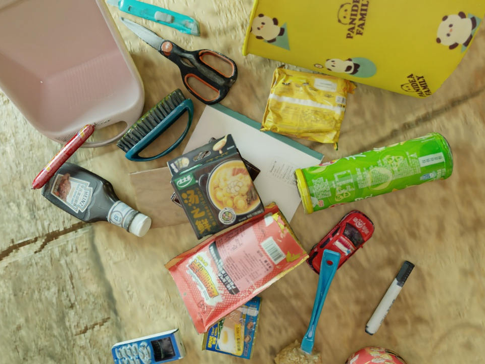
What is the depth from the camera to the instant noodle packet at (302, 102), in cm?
71.6
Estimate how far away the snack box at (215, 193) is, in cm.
71.1
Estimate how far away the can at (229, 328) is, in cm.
75.3
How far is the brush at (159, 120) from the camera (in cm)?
75.5
